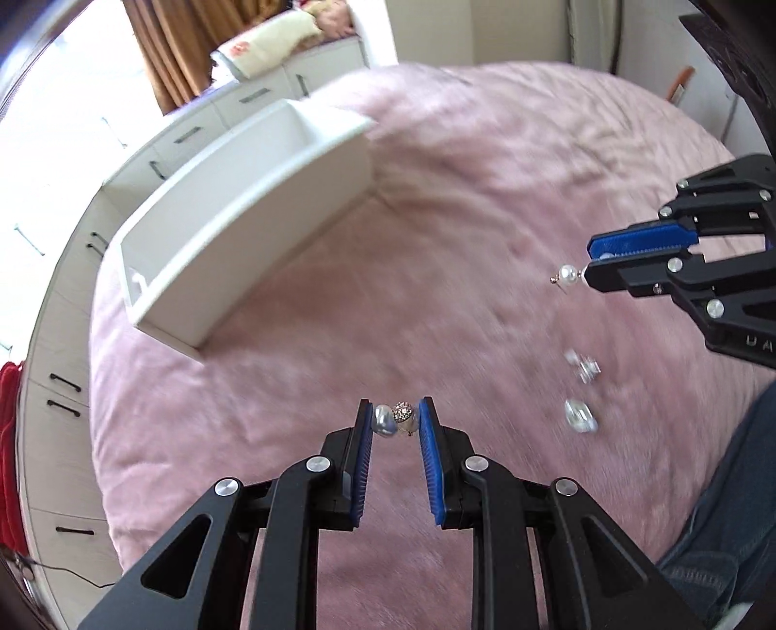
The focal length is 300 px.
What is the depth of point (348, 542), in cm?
18.3
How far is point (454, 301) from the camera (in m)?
0.25
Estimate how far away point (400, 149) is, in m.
0.32
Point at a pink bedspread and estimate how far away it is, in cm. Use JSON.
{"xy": [427, 294], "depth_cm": 25.3}
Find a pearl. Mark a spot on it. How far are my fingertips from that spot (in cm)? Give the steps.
Where the fingertips would meet: at (390, 412), depth ≈ 13.1 cm
Pearl: at (383, 423), depth ≈ 11.1 cm
Ahead = object depth - fingertip depth = 11.1 - 13.1 = -2.0 cm
Right of the fingertips ≈ -0.3 cm
Down from the fingertips ≈ -0.1 cm
Distance = √(ahead² + right² + down²) = √((-2.0)² + (-0.3)² + (-0.1)²) = 2.0 cm
